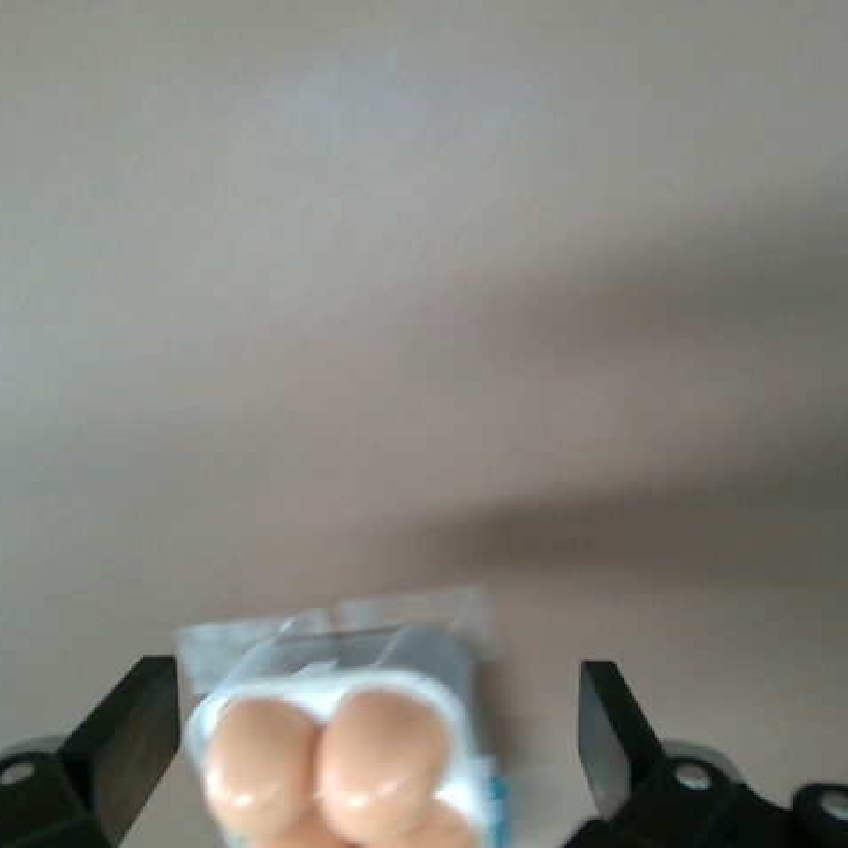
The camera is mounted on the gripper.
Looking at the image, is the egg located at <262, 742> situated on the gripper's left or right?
Pretty sure it's left.
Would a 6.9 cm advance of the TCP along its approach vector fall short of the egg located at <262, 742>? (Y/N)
N.
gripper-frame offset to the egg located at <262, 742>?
It's 4.2 cm to the left, 4.6 cm down and 4.6 cm forward.
